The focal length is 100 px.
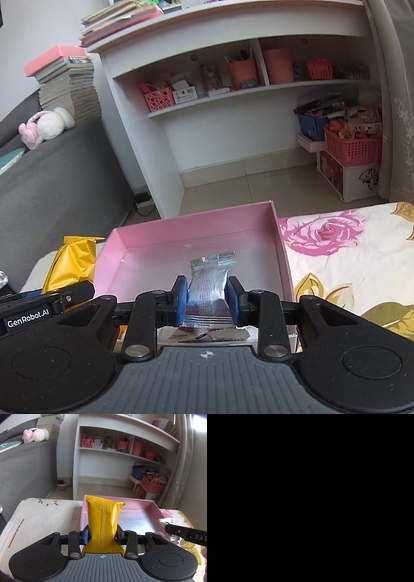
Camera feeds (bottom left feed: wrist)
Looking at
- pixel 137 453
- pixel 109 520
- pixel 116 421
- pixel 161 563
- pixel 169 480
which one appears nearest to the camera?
pixel 161 563

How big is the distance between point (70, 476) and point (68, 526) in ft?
2.958

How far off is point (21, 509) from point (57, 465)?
80.2cm

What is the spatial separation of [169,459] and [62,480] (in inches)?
48.48

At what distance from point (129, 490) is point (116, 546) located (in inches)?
45.32

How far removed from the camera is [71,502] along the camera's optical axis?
12.64 inches

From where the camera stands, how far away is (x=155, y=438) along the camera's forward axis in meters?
0.530

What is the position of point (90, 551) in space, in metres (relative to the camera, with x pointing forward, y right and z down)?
(0.099, -0.014, 0.053)

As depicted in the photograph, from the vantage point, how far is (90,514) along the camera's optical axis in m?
0.113

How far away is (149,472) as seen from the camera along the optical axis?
0.892 meters

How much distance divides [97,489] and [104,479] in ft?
0.551

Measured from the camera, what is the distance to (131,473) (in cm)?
114.6

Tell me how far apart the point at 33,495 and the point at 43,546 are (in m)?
0.594

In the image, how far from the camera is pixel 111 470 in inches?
43.22

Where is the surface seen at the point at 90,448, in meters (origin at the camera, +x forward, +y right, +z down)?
(0.752, -0.122, -0.489)

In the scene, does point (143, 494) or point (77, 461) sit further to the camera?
point (143, 494)

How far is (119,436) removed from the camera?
2.628ft

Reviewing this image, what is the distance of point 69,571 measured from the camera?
43 mm

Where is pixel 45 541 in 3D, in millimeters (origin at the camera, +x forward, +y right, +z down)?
(74, -55, 35)

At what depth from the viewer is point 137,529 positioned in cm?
26.8

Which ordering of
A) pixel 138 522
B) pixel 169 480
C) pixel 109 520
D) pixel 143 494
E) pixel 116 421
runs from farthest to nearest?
pixel 143 494 → pixel 169 480 → pixel 116 421 → pixel 138 522 → pixel 109 520

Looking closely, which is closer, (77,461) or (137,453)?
(77,461)

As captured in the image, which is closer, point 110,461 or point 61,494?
point 61,494
